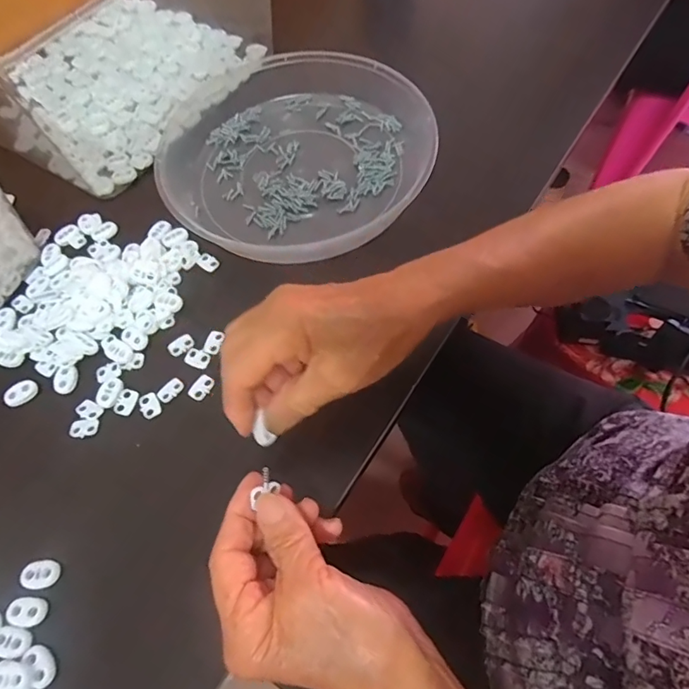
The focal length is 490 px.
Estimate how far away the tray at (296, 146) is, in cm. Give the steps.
Endpoints: (154, 158), (435, 158)
Actual size ≈ 24.8 cm
Apparent size = 435 - 154 = 281 px
Depth = focal length · actual size / apparent size = 490 · 24.8 / 281 = 43.2 cm
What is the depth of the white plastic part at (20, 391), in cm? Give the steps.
Endpoints: (3, 402), (37, 383)
Actual size ≈ 2.8 cm
Apparent size = √((37 - 3)² + (402 - 383)²) = 39 px
Depth = focal length · actual size / apparent size = 490 · 2.8 / 39 = 35.2 cm
